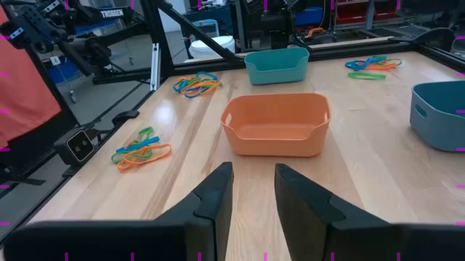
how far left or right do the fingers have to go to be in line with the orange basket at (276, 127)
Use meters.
Right by 0.063 m
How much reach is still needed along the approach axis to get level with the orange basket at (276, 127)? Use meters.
Roughly 0.288 m
